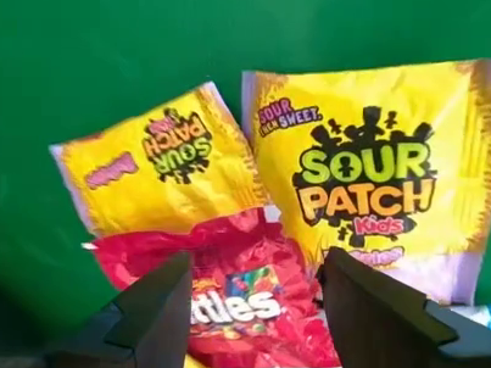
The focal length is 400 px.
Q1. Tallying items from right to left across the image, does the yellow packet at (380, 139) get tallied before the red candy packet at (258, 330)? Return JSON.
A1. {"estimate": "yes"}

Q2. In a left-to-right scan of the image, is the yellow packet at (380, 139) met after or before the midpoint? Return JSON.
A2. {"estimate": "after"}

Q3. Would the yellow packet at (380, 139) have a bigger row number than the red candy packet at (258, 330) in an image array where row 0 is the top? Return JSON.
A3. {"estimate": "no"}

